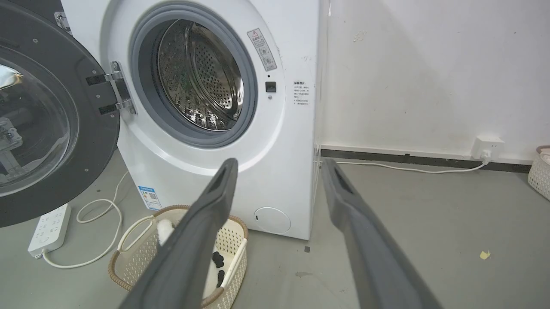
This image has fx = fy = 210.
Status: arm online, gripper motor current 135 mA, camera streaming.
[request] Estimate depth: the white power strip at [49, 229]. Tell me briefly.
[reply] It's 74 centimetres away.
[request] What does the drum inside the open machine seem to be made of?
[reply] It seems to be made of shiny metal.
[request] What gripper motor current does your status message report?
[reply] 135 mA
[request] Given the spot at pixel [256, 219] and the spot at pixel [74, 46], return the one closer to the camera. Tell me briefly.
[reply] The closer one is the spot at pixel [74, 46].
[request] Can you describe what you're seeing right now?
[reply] A white front-loading washing machine stands with its door open on a grey floor, with a woven-look basket in front of it and two gripper fingers reaching into view.
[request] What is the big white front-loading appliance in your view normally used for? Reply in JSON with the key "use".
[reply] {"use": "washing clothes"}
